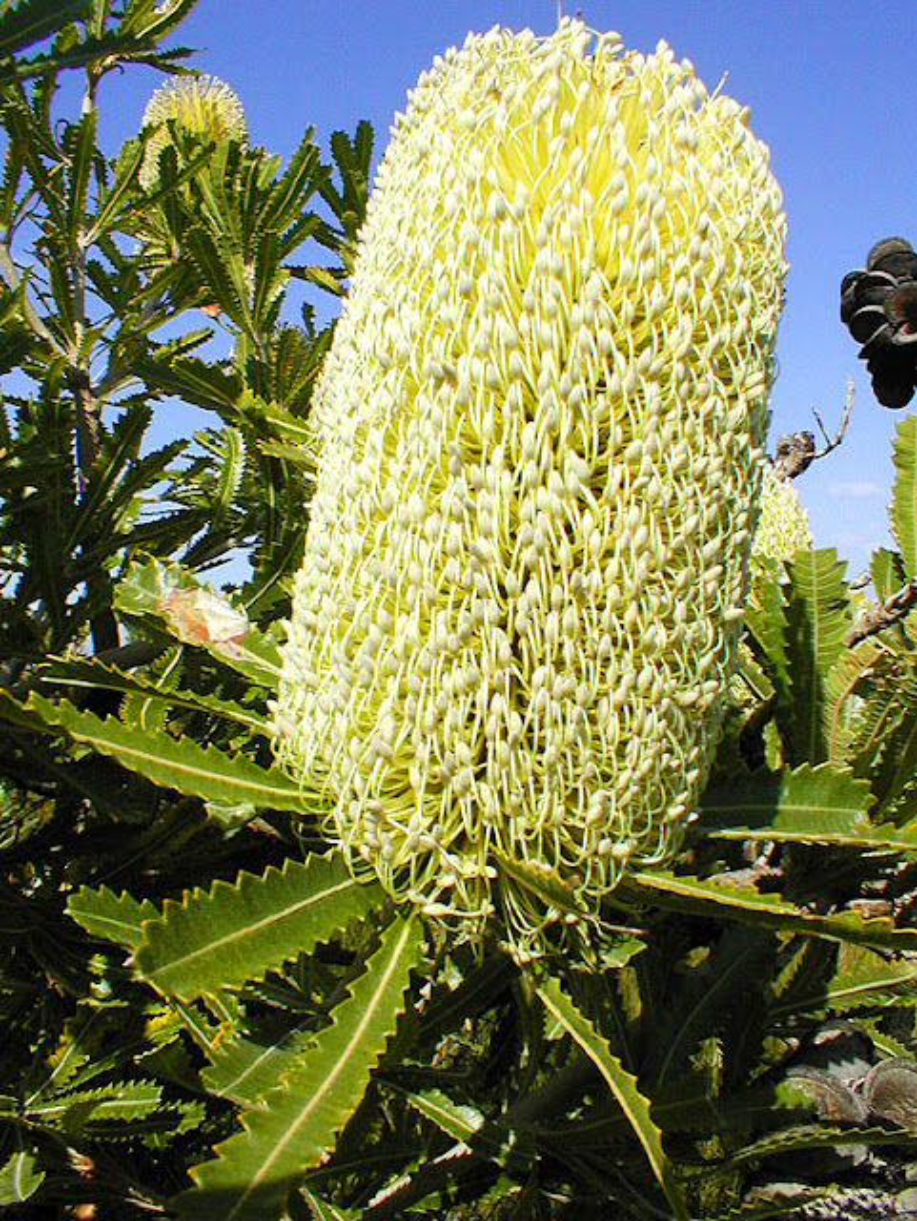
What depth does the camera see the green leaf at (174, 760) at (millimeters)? 246 millimeters
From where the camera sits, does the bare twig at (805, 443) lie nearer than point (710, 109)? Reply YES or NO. NO
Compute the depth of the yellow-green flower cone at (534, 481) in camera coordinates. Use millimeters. 233 millimeters
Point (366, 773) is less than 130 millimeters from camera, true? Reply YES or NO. NO
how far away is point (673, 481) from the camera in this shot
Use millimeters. 236 millimeters
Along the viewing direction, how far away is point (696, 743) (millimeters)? 249 millimeters
